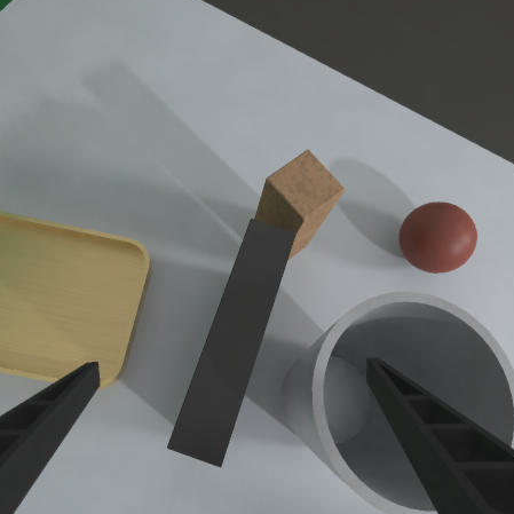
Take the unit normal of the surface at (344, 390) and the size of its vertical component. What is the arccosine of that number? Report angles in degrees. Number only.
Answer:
0
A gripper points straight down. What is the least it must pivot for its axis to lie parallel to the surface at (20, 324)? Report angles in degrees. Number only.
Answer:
90
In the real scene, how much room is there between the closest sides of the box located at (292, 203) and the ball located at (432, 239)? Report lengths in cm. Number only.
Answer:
7.0
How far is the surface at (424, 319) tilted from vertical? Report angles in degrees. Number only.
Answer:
4
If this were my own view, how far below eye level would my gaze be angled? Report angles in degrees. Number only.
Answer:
70
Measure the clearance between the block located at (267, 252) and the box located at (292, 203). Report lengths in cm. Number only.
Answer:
1.5
